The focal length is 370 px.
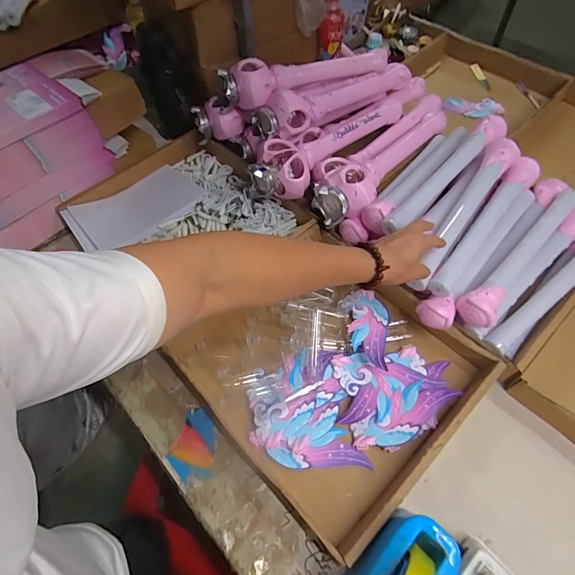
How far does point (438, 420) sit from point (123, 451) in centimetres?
107.2

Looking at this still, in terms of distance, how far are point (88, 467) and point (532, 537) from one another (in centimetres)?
121.8

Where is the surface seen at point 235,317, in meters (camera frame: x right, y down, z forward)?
(-0.088, 0.051, 0.633)

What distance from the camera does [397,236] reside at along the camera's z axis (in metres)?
0.480

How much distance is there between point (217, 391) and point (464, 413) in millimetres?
348

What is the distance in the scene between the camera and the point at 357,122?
0.756m

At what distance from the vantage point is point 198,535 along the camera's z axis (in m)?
0.793

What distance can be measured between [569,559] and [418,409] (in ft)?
0.786

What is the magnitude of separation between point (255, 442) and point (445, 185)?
509mm

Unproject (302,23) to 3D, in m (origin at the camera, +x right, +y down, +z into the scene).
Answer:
(0.035, -0.620, 0.878)

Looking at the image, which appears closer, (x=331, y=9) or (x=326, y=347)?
(x=326, y=347)

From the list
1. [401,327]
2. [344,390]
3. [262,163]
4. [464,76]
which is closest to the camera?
[344,390]

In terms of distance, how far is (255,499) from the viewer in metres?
0.502

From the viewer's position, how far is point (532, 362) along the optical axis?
0.543 meters

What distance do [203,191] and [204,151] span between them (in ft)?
0.444

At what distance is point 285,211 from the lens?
743 millimetres

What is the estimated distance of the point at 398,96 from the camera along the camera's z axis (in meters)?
0.858

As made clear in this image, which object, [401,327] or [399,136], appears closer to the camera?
[401,327]

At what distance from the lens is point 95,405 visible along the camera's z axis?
1.231 meters

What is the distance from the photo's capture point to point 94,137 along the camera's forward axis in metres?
0.701

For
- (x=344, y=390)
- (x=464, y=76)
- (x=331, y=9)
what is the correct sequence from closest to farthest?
(x=344, y=390) < (x=331, y=9) < (x=464, y=76)

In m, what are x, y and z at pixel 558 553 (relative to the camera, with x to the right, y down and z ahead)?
(0.339, 0.333, 0.468)

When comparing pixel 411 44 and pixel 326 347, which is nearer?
pixel 326 347
